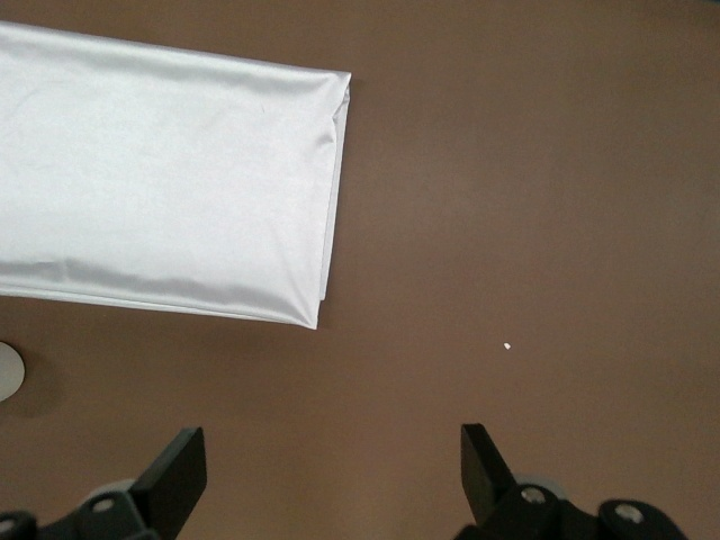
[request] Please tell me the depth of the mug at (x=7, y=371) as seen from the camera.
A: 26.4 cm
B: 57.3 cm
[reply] B
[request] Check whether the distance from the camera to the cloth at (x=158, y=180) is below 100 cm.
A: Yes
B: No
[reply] A
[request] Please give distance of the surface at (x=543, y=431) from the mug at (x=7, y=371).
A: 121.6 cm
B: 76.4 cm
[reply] B
